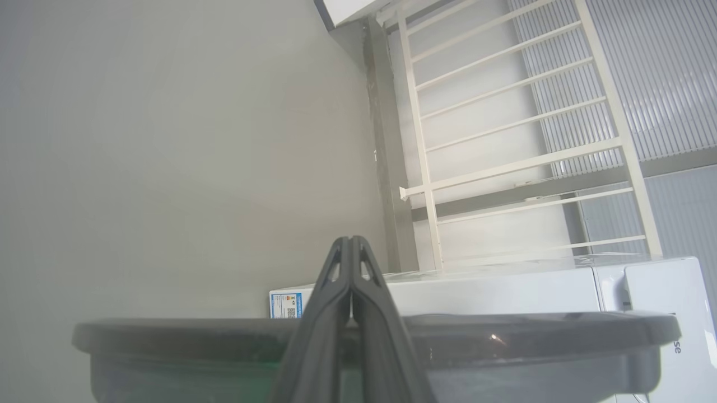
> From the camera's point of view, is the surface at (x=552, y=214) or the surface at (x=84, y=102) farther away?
The surface at (x=552, y=214).
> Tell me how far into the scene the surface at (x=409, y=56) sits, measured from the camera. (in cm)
149.6 cm.
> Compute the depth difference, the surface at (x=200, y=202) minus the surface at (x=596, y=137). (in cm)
-51.4 cm.
